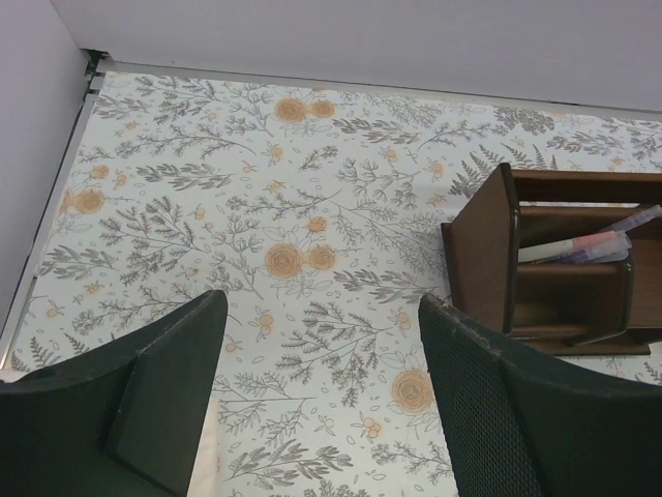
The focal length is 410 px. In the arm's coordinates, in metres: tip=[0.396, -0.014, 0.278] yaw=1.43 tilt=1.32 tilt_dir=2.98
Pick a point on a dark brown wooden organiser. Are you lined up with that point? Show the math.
Dark brown wooden organiser: pixel (569, 310)
Where the gripper would land if lowered vertically: (295, 388)
Offset right in the picture ≈ 0.259 m
Offset up in the picture ≈ 0.071 m
Picture right, in the arm's axes = (cos(yaw), sin(yaw)) = (cos(1.43), sin(1.43)) = (0.140, 0.990)
Picture up, in the arm's axes = (-sin(yaw), cos(yaw)) = (-0.990, 0.140)
Move = offset right × picture right + offset up × picture up = 0.259 × (0.140, 0.990) + 0.071 × (-0.990, 0.140) = (-0.034, 0.266) m
Target = tip + move = (0.396, -0.014) + (-0.034, 0.266) = (0.362, 0.252) m
Length of the move = √((-0.034)² + 0.266²) = 0.268 m
Lined up (within 0.02 m)? 0.268 ≥ 0.02, so no
